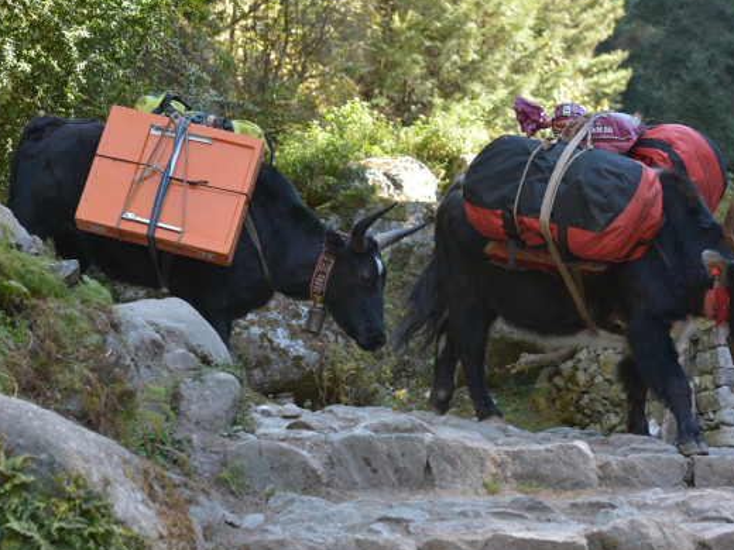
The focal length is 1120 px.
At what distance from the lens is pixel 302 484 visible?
5.03 metres

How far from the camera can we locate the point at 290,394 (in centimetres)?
967

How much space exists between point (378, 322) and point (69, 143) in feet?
8.21

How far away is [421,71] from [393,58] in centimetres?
59

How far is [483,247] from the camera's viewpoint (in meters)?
7.69

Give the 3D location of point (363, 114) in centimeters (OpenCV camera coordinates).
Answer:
(-5, -215, 1498)

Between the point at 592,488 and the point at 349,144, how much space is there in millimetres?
7898

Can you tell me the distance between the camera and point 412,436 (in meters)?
5.50

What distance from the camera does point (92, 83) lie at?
32.4ft

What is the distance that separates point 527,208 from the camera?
6.96 metres

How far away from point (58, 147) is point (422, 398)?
15.2 ft

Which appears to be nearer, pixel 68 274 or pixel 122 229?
pixel 68 274

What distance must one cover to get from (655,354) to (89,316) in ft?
12.2

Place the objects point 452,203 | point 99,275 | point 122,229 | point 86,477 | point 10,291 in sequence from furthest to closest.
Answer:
point 99,275 → point 452,203 → point 122,229 → point 10,291 → point 86,477

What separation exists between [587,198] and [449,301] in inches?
61.1

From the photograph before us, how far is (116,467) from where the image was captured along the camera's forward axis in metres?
3.92

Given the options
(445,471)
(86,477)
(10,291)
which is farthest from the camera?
(445,471)

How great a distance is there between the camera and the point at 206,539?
13.9ft

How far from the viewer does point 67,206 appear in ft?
24.7

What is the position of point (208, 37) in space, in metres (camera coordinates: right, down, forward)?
(-1.98, -2.97, 13.88)

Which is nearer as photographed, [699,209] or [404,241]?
[699,209]

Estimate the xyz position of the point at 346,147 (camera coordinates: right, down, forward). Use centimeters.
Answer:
(-24, -150, 1310)

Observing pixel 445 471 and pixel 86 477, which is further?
pixel 445 471
